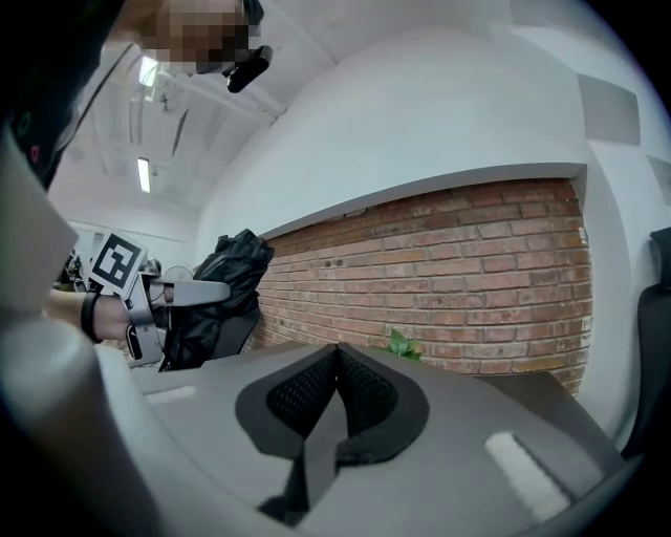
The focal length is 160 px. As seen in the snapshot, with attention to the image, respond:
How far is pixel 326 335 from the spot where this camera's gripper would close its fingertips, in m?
0.707

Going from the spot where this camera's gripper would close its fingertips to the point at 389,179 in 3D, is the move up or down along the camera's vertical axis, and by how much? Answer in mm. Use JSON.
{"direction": "up", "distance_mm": 357}

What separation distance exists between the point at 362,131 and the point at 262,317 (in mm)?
1313

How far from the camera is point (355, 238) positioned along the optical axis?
714mm

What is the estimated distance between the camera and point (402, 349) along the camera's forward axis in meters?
0.390

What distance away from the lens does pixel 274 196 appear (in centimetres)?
93.1

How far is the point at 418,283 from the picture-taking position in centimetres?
54.1

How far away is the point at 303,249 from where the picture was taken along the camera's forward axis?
90.9 cm

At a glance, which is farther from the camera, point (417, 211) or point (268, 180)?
point (268, 180)

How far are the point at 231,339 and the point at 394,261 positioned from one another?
1.199 meters

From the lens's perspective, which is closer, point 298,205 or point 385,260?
point 385,260

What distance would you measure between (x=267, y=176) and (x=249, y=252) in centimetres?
109.4

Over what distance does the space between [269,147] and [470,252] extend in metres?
1.582

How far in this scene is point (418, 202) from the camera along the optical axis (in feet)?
1.843

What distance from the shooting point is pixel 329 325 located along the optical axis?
0.747 m

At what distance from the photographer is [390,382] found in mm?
61

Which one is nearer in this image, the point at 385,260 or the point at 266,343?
the point at 385,260

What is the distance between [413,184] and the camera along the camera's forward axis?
0.465 metres

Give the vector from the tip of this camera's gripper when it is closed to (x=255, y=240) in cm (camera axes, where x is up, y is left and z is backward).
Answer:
(9.8, 13.6, -14.6)

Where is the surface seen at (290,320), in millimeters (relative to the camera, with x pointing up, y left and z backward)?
(-326, 289, -915)

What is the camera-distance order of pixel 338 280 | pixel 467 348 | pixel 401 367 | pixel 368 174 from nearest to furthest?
pixel 401 367, pixel 467 348, pixel 368 174, pixel 338 280

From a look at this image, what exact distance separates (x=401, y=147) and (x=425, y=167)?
0.437ft

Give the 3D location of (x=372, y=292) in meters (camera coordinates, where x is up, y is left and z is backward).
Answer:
(-0.104, -0.142, -0.642)

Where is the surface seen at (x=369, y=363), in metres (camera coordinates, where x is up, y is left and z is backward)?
(-0.054, -0.017, -0.080)

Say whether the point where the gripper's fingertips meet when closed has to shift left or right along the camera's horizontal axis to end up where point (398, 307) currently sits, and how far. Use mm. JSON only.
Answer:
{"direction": "right", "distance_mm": 237}

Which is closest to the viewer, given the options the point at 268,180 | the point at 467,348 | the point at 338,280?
the point at 467,348

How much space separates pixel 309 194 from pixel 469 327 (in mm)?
859
